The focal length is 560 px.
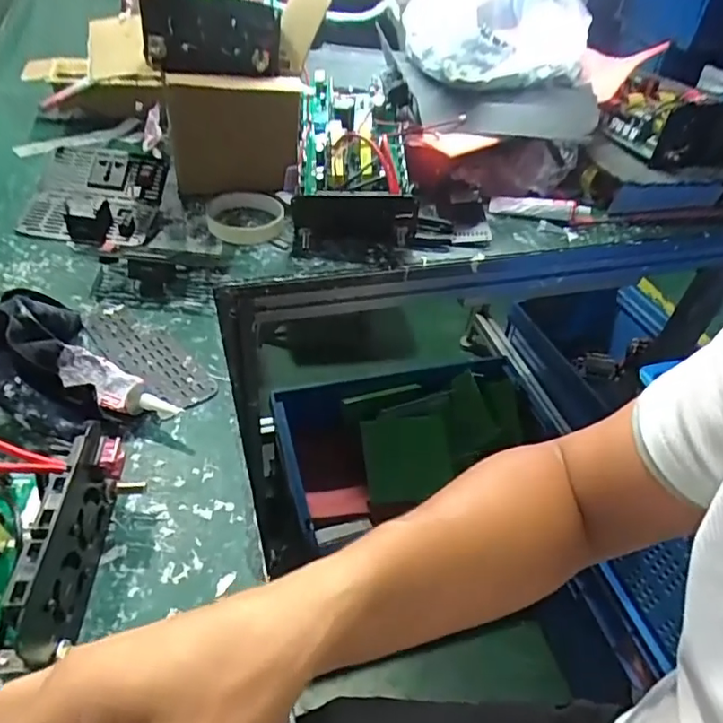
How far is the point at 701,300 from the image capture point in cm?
83.5

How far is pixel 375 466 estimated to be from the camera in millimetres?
1046

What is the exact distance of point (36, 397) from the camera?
385 millimetres

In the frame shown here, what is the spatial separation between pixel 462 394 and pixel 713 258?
1.694 ft

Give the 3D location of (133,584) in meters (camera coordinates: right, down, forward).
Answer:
(-0.137, 0.134, 0.336)

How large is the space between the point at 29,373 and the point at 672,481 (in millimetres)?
406

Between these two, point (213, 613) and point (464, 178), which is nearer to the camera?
point (213, 613)

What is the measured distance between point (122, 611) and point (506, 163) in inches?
26.45

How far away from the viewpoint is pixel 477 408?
1.13 m

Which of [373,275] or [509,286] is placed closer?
[373,275]

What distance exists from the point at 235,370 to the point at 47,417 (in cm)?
26.4

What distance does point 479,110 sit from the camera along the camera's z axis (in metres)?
0.70

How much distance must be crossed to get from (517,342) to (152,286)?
3.617 ft

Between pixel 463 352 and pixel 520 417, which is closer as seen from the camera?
pixel 520 417

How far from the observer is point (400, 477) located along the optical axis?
1.04 metres

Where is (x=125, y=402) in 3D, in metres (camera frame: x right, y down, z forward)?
(-0.170, 0.029, 0.403)

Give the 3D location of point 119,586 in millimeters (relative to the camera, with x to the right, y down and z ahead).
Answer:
(-145, 135, 335)

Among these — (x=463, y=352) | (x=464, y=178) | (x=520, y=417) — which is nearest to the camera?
(x=464, y=178)

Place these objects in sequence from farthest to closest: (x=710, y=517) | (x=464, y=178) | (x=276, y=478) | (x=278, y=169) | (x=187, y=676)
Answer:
(x=276, y=478), (x=464, y=178), (x=278, y=169), (x=710, y=517), (x=187, y=676)

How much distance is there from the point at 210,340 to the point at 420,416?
0.66 metres

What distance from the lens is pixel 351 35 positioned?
0.87 meters

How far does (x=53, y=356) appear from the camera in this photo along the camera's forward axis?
0.40 m

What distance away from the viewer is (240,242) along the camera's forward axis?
59.9 centimetres
